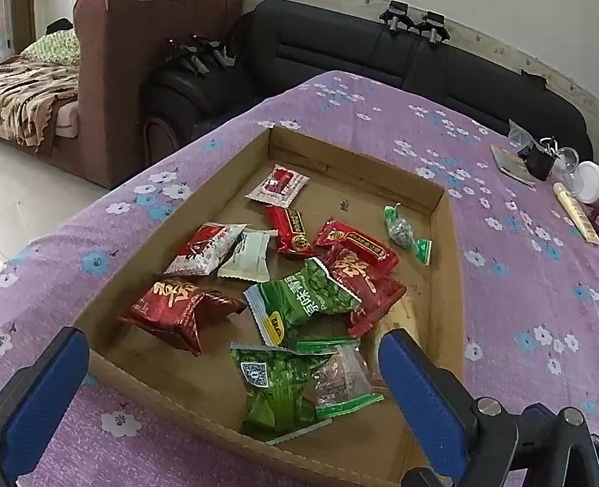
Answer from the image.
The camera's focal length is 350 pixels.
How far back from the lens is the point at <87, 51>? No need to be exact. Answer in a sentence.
The camera sees the point at <87, 51> at a depth of 977 millimeters.
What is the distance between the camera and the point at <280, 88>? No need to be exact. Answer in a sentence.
The estimated depth of the point at <280, 88> from the camera is 1532 millimeters.
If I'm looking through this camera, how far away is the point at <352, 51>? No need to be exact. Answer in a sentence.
Seen from the camera, the point at <352, 51> lies at a depth of 1411 millimeters.
